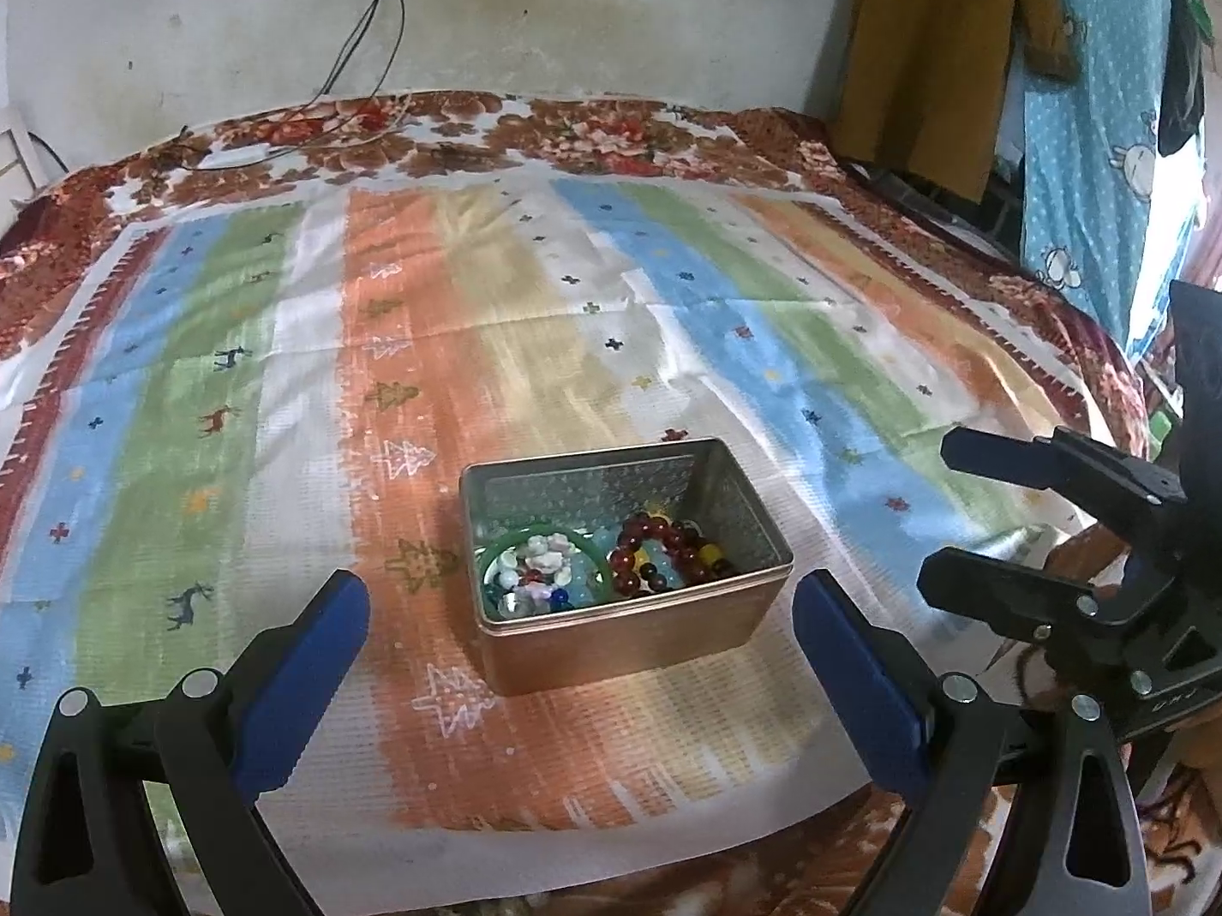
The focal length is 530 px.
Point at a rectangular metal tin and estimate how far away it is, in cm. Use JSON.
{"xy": [631, 642], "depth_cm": 21.8}
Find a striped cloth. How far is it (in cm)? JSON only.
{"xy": [400, 346], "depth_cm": 42.3}
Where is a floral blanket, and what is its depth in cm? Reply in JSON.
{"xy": [589, 140], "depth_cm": 93.6}
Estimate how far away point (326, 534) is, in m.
0.28
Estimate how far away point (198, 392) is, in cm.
34.6
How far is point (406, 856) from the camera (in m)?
0.14
